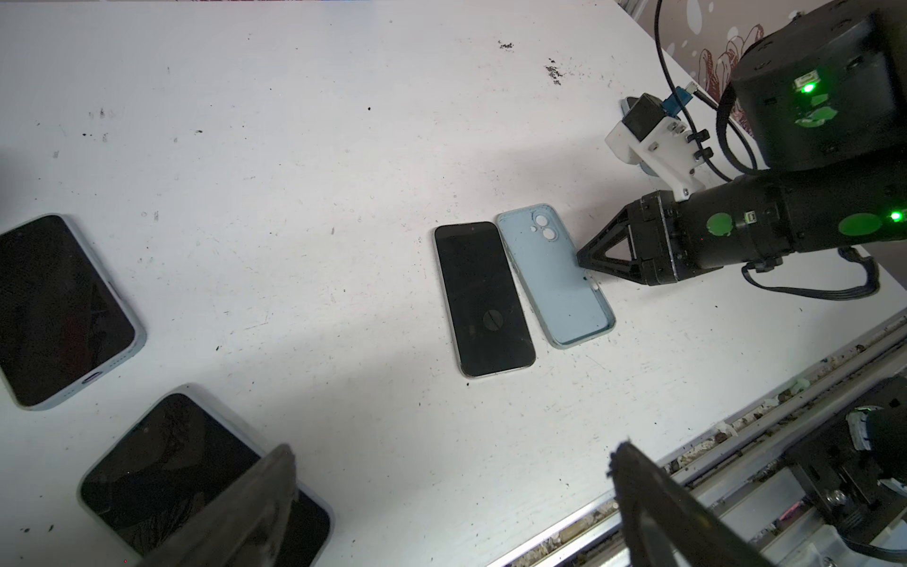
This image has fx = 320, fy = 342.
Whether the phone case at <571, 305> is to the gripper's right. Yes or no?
Yes
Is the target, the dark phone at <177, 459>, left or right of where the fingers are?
Left
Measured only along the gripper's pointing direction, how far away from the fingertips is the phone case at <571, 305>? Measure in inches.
8.4 in
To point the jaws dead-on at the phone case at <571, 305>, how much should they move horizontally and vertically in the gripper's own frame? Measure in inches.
Right 4.9 in; down 3.2 in
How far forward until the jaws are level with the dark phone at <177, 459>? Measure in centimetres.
7.8 cm
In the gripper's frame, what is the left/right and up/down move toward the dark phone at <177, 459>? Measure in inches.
Left 7.0 in; down 4.2 in
